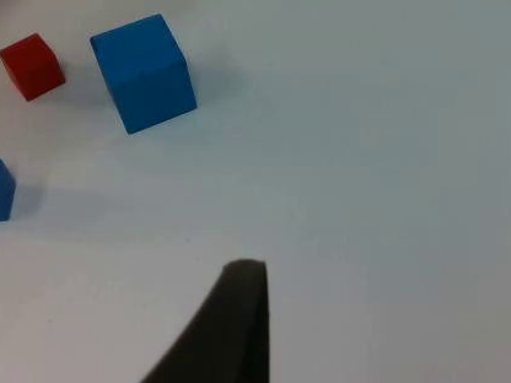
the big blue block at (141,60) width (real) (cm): 5.0
